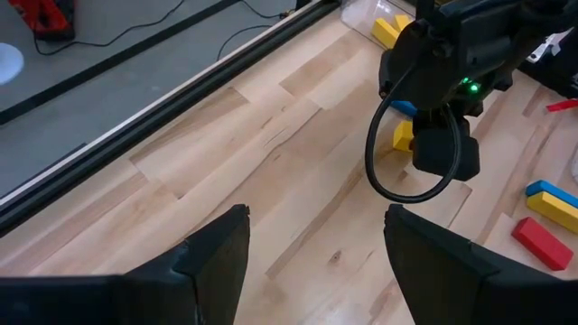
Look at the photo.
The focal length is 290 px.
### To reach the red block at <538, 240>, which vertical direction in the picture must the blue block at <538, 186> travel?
down

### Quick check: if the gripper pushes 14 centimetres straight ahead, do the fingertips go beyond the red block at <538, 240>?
no

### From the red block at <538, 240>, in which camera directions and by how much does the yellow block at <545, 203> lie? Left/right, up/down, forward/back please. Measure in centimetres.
2.2 centimetres to the right, 4.3 centimetres up, 1.6 centimetres forward

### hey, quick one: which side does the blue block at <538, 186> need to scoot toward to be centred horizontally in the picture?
left

